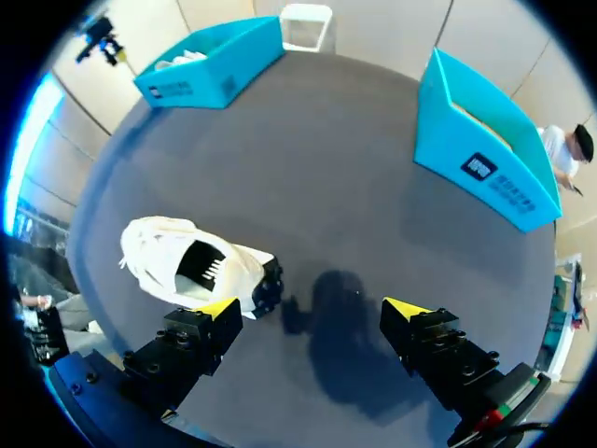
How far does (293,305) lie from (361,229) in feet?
0.471

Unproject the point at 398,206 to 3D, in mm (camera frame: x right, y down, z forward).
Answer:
(135, -35, 284)

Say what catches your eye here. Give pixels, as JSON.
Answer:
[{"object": "shoe", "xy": [186, 267]}]

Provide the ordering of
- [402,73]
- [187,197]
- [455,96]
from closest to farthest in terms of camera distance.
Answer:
1. [187,197]
2. [455,96]
3. [402,73]

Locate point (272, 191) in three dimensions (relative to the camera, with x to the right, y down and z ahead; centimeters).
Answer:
(-6.0, -5.8, 29.3)

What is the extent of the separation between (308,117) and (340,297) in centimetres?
31.8

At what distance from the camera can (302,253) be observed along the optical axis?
270 mm

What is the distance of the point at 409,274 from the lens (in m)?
0.258

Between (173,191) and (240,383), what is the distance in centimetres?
35.2

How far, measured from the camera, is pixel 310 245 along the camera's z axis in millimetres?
272

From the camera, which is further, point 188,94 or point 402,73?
point 402,73

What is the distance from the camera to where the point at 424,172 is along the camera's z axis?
0.983 ft

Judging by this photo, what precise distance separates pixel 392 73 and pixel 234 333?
632 millimetres

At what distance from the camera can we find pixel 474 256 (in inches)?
10.22

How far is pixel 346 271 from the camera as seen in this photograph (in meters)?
0.262

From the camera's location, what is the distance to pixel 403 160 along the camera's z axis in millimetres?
305

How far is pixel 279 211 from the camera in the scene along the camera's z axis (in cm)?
28.5

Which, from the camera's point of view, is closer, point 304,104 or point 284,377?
point 284,377
